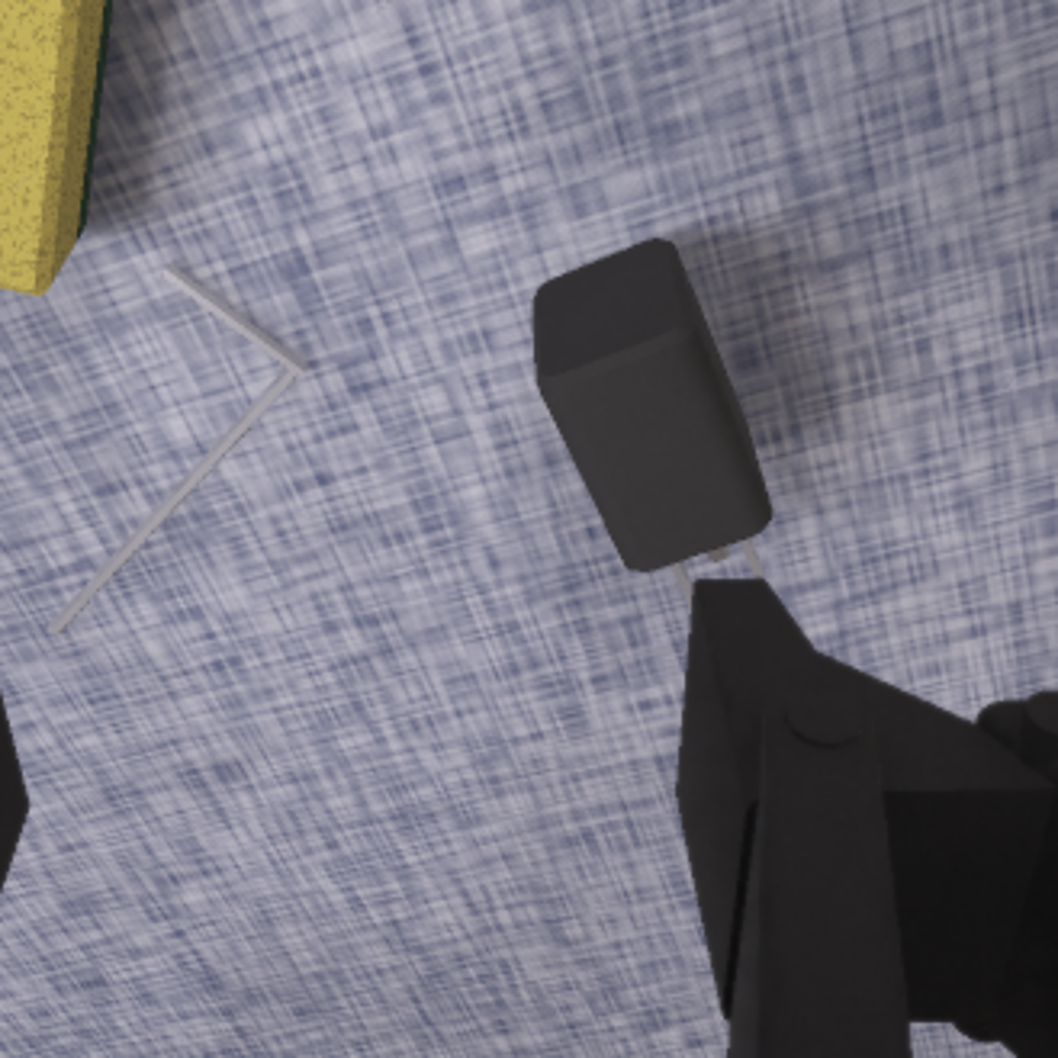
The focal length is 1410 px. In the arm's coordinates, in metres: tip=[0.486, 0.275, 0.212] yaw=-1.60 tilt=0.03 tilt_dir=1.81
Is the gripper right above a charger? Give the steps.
Charger: pixel (647, 410)
Spot straight below the gripper: (418, 115)
Offset right in the picture ≈ 0.036 m
Offset up in the picture ≈ -0.035 m
Picture right, in the arm's axes = (cos(yaw), sin(yaw)) = (cos(-1.60), sin(-1.60)) = (-0.029, -1.000)
Picture up, in the arm's axes = (-sin(yaw), cos(yaw)) = (1.000, -0.029)
Move = offset right · picture right + offset up · picture up = 0.036 · (-0.029, -1.000) + (-0.035) · (1.000, -0.029) = (-0.036, -0.035) m
Target = tip + move = (0.486, 0.275) + (-0.036, -0.035) = (0.450, 0.240) m
Distance to move = √((-0.036)² + (-0.035)²) = 0.050 m
Lined up (within 0.02 m)? 0.050 ≥ 0.02, so no
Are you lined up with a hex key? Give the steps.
Hex key: pixel (210, 458)
Spot straight below the gripper: (418, 115)
Offset right in the picture ≈ -0.042 m
Offset up in the picture ≈ -0.065 m
Picture right, in the arm's axes = (cos(yaw), sin(yaw)) = (cos(-1.60), sin(-1.60)) = (-0.029, -1.000)
Picture up, in the arm's axes = (-sin(yaw), cos(yaw)) = (1.000, -0.029)
Move = offset right · picture right + offset up · picture up = -0.042 · (-0.029, -1.000) + (-0.065) · (1.000, -0.029) = (-0.064, 0.044) m
Target = tip + move = (0.486, 0.275) + (-0.064, 0.044) = (0.422, 0.319) m
Distance to move = √((-0.064)² + 0.044²) = 0.078 m
Lined up (within 0.02 m)? 0.078 ≥ 0.02, so no
